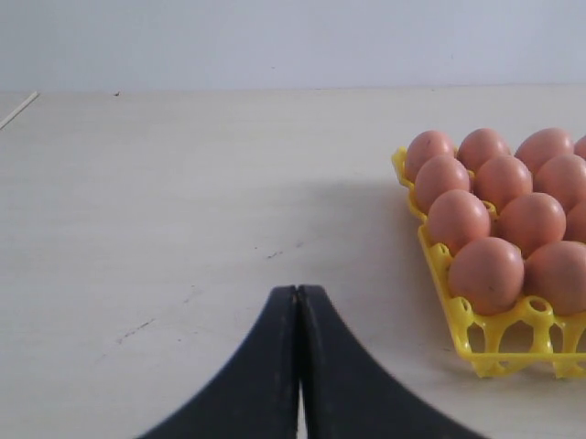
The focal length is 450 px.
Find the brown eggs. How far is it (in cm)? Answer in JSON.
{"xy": [486, 273], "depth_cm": 27.1}
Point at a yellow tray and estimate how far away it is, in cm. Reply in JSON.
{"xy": [494, 349], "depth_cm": 27.1}
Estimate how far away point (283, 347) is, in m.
0.086
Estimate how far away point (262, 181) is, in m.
0.469
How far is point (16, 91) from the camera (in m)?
0.667
